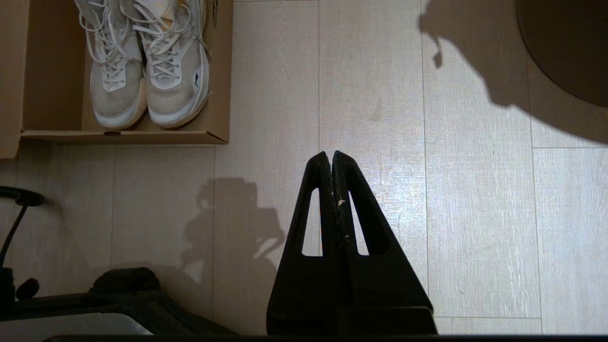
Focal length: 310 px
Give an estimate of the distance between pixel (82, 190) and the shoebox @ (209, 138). Between pixel (82, 190) and the shoebox @ (209, 138), the distance is 308 mm.
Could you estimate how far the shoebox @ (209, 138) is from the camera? Looking through the camera, the shoebox @ (209, 138) is about 542 mm away.
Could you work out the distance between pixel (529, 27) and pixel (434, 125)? The real-world distance between pixel (529, 27) and pixel (434, 125) is approximately 278 mm.
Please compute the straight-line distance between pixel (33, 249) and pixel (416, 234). Straight-line distance, pixel (33, 249) to pixel (416, 234): 765 mm.
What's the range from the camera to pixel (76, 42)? The range from the camera to pixel (76, 42) is 616 mm.
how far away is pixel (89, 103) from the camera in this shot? The photo places pixel (89, 103) at a depth of 625 mm.
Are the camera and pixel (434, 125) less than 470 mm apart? nope
